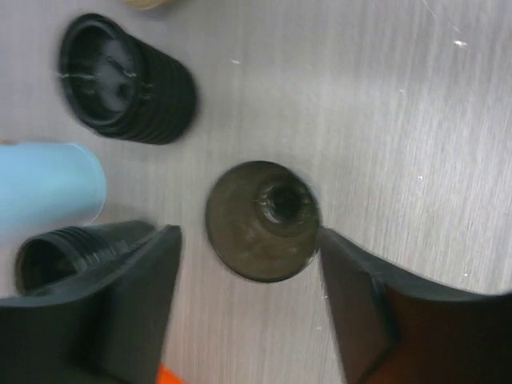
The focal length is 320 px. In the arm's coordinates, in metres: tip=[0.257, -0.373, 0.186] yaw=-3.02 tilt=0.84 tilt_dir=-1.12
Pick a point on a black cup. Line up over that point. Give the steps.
Black cup: at (134, 94)
Spot straight below the gripper: (308, 197)
Gap right in the picture ≈ -0.120 m
Gap up in the picture ≈ 0.086 m
Picture right, in the arm's axes = (cos(yaw), sin(yaw)) = (cos(-3.02), sin(-3.02)) = (-0.993, -0.121)
Picture up, in the arm's axes = (-sin(yaw), cos(yaw)) = (0.121, -0.993)
Move = gap right × picture right + gap up × picture up = -0.120 × (-0.993, -0.121) + 0.086 × (0.121, -0.993) = (0.130, -0.071) m
Goal = tip + move = (0.257, -0.373) + (0.130, -0.071) = (0.387, -0.444) m
Distance to move = √(0.130² + (-0.071)²) = 0.148 m
Lined up to begin with (within 0.02 m)? 0.148 ≥ 0.02, so no
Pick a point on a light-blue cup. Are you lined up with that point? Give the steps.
Light-blue cup: at (52, 182)
Spot straight below the gripper: (308, 197)
Gap right in the picture ≈ -0.248 m
Gap up in the picture ≈ 0.014 m
Picture right, in the arm's axes = (cos(yaw), sin(yaw)) = (cos(-3.02), sin(-3.02)) = (-0.993, -0.121)
Picture up, in the arm's axes = (-sin(yaw), cos(yaw)) = (0.121, -0.993)
Move = gap right × picture right + gap up × picture up = -0.248 × (-0.993, -0.121) + 0.014 × (0.121, -0.993) = (0.248, 0.016) m
Goal = tip + move = (0.257, -0.373) + (0.248, 0.016) = (0.505, -0.357) m
Distance to move = √(0.248² + 0.016²) = 0.249 m
Lined up (within 0.02 m)? 0.249 ≥ 0.02, so no
